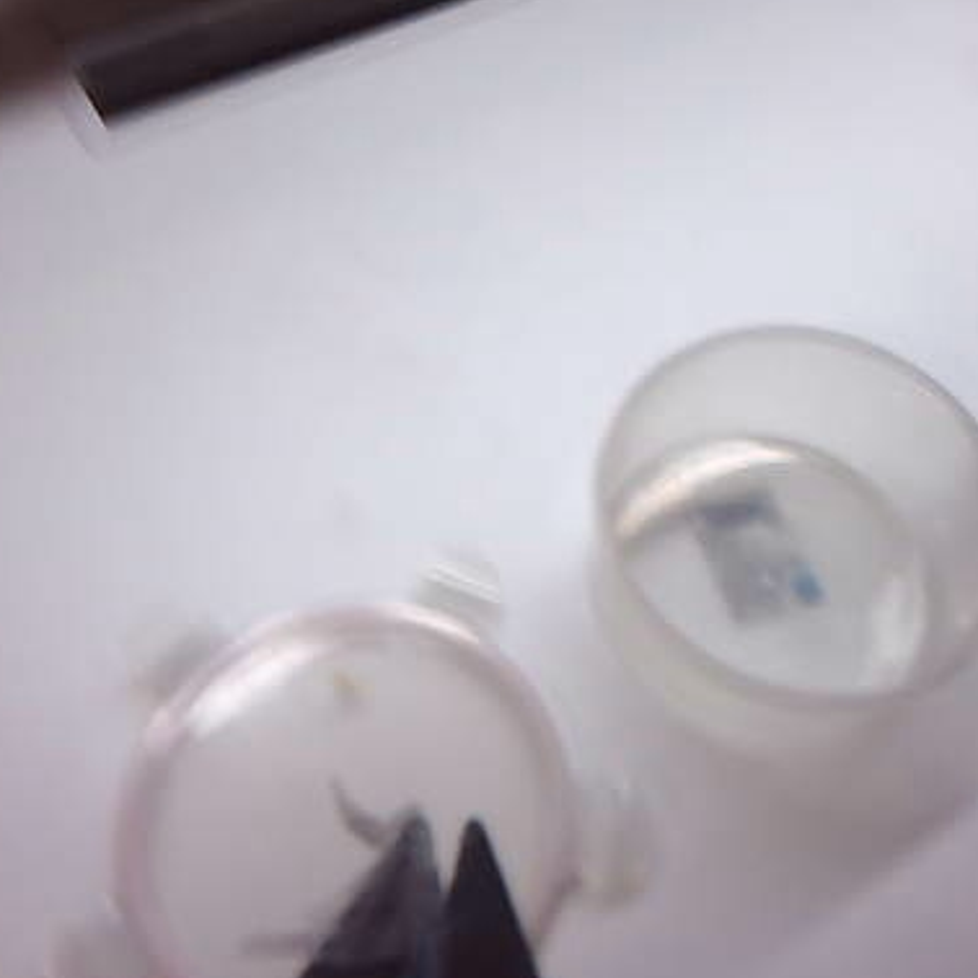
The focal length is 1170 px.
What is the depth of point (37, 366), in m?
0.519
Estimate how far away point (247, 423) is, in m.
0.511
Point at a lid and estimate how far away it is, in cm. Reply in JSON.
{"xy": [342, 720], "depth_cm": 44.2}
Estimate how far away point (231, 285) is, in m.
0.550
